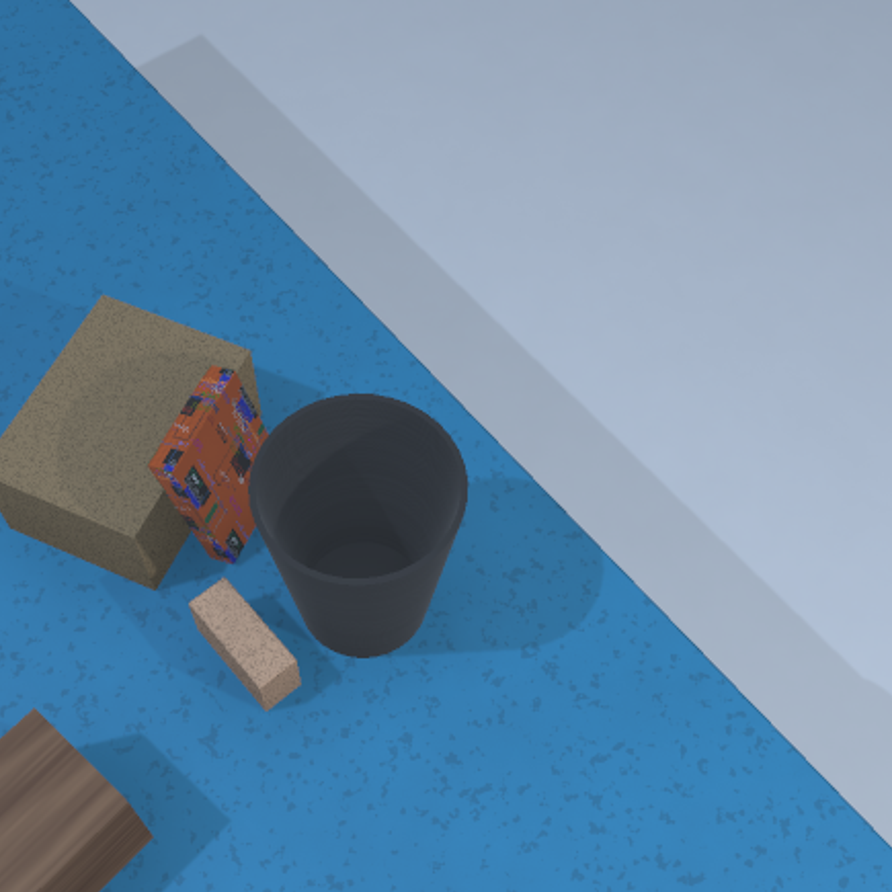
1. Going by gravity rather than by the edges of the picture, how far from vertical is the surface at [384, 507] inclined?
About 7 degrees.
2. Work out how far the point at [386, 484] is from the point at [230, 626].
About 4 inches.
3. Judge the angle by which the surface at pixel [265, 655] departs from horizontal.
About 0 degrees.
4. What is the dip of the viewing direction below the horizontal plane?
About 59 degrees.
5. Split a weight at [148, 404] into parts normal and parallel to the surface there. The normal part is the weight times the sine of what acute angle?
About 90 degrees.
